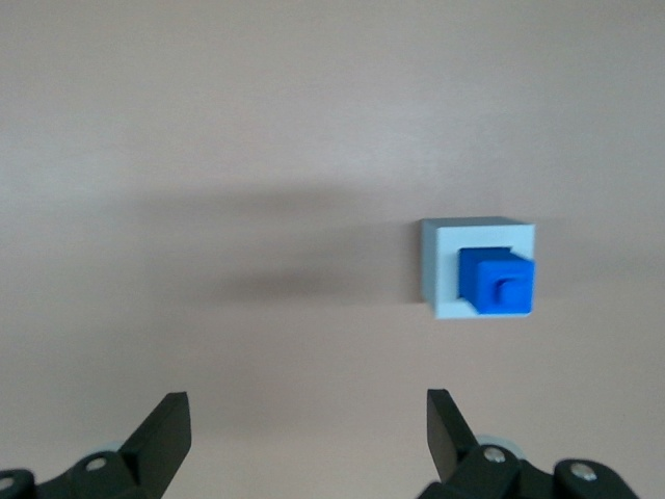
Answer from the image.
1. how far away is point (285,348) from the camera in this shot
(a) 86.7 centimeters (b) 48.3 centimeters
b
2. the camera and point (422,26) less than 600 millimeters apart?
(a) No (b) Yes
b
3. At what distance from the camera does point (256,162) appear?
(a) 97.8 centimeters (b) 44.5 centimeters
b
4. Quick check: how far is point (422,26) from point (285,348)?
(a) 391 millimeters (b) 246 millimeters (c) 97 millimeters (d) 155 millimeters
a
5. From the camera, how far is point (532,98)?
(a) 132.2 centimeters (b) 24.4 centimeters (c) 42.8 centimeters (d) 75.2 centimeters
c
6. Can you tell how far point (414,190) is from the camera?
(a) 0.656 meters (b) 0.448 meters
b
